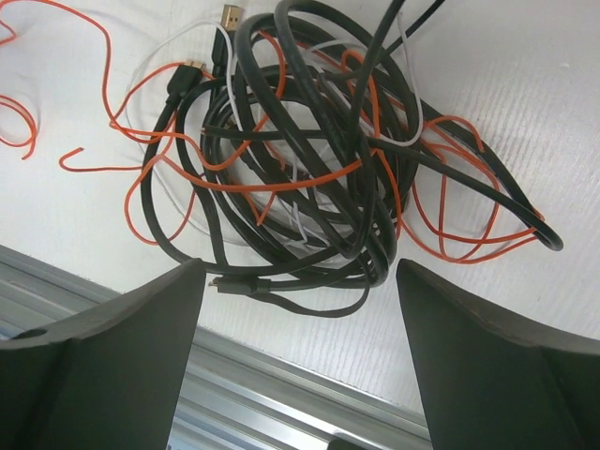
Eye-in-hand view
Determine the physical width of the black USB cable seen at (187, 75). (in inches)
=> 0.6
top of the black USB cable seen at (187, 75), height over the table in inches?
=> 0.7
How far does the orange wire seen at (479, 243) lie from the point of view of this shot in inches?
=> 7.9
